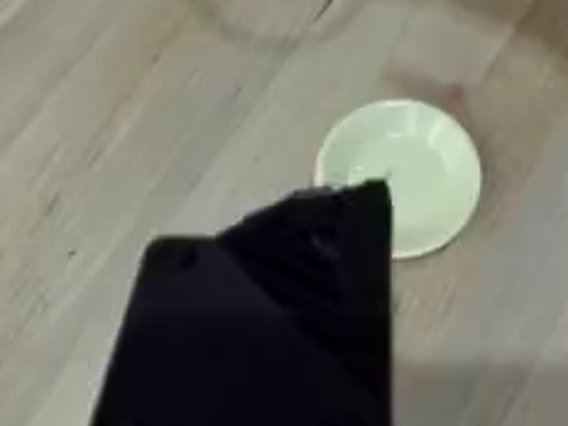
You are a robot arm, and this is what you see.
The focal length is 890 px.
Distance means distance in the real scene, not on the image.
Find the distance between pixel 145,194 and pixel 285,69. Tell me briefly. Roughly 93 mm.
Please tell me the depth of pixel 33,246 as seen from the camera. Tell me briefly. About 448 mm.
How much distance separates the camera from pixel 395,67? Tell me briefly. It's about 448 mm away.
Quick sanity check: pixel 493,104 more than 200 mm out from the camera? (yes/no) yes
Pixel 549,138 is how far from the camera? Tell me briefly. Maybe 427 mm.
